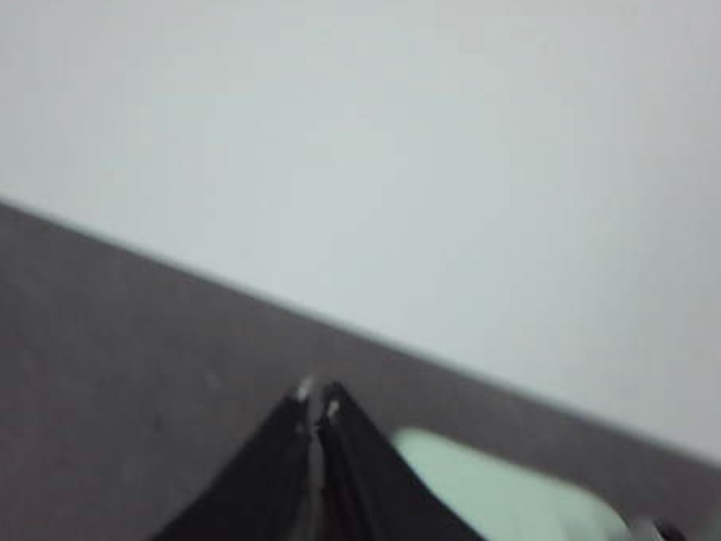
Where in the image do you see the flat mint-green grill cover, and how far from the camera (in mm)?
(497, 524), 426 mm

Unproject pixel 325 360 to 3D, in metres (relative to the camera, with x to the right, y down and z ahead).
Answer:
(-0.034, 0.087, 0.703)

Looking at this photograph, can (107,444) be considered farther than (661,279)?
No

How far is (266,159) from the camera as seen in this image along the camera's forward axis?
718mm

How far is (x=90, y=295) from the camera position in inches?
24.59

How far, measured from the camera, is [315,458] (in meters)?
0.117

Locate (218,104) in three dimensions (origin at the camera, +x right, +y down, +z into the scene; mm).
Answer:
(-138, -161, 692)

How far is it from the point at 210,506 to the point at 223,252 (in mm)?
680

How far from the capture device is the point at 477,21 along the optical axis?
0.685 m

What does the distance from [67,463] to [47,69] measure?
15.67 inches

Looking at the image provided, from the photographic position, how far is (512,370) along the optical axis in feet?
2.768

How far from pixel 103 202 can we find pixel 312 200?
21.2cm

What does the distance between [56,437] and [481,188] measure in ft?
1.562

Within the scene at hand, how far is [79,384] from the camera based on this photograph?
0.510 m

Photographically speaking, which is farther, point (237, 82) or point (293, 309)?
point (293, 309)

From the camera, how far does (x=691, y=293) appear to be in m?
0.818

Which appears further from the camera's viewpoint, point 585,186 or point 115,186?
point 585,186

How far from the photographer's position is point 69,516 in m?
0.409
